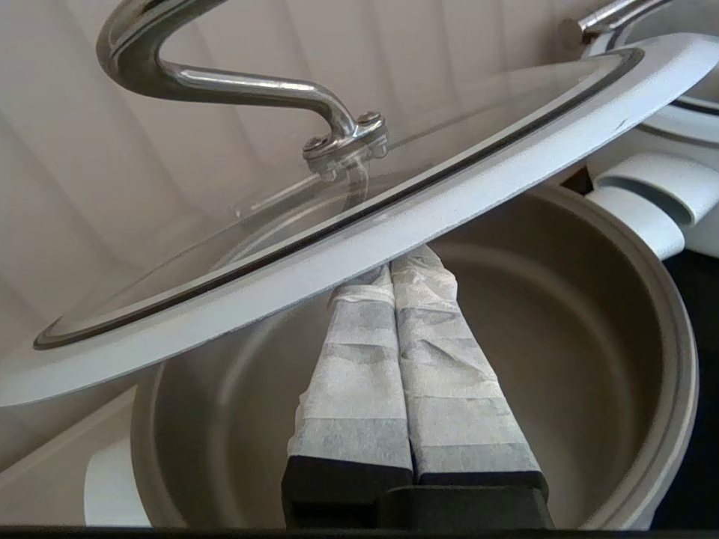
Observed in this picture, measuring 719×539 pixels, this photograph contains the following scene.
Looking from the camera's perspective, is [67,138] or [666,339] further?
[67,138]

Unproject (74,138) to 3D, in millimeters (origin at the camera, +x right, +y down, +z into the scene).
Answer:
(-202, -93, 339)

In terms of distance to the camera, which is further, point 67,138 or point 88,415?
point 88,415

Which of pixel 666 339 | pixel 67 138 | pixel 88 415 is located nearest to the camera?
pixel 666 339

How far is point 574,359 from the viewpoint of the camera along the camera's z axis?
0.325m

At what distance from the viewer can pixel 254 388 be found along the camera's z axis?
39.4 cm

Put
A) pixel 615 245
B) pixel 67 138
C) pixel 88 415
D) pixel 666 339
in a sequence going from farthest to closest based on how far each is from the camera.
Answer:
pixel 88 415 → pixel 67 138 → pixel 615 245 → pixel 666 339

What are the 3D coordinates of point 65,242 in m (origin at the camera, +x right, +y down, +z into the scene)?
(-0.228, -0.021, 0.370)

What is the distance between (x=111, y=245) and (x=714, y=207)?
0.450m

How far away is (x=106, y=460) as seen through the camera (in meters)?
0.303

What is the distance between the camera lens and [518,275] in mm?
370

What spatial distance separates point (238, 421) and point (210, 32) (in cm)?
29.0

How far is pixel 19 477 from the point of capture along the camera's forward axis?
42.3 cm

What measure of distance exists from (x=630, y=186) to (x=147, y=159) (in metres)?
0.354

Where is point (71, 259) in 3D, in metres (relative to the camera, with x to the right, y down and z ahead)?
(-0.228, -0.008, 0.378)

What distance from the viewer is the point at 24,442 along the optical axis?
1.420 feet

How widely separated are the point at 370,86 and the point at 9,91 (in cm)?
27.4

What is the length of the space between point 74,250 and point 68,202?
4.1 cm

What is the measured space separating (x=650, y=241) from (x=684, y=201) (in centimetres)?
4.4

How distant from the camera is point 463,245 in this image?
39.4 centimetres

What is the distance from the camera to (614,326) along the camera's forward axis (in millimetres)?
301

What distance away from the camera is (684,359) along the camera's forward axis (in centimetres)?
21.9

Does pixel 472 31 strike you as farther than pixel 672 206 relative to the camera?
Yes
